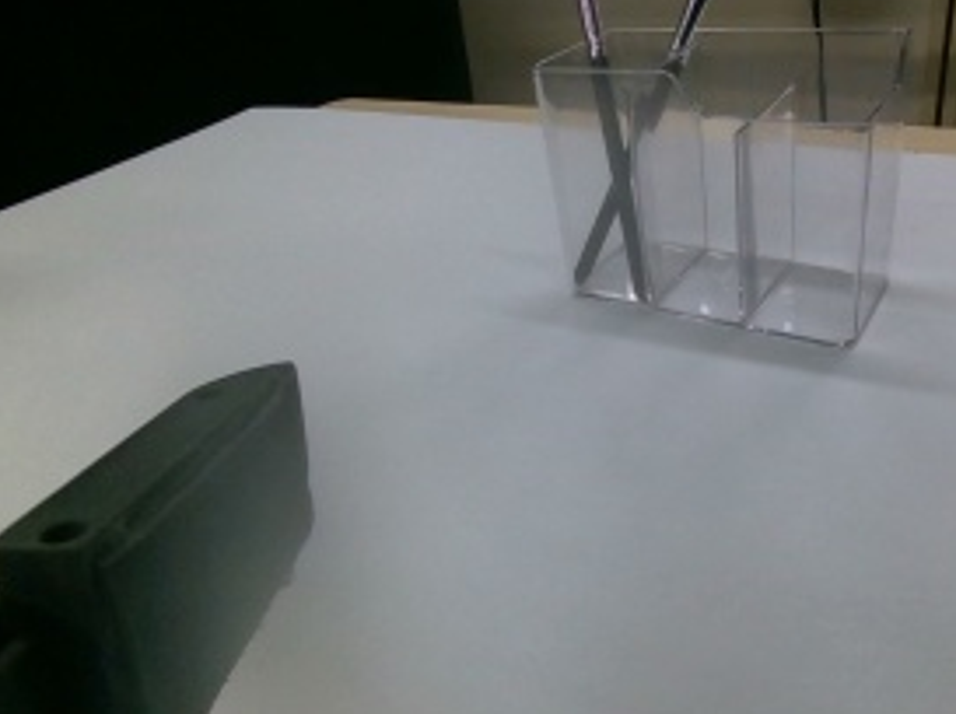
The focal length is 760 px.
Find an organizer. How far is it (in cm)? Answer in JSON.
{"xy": [723, 155], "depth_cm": 26.6}
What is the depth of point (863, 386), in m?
0.264
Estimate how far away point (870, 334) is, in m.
0.290
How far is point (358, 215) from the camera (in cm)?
45.9
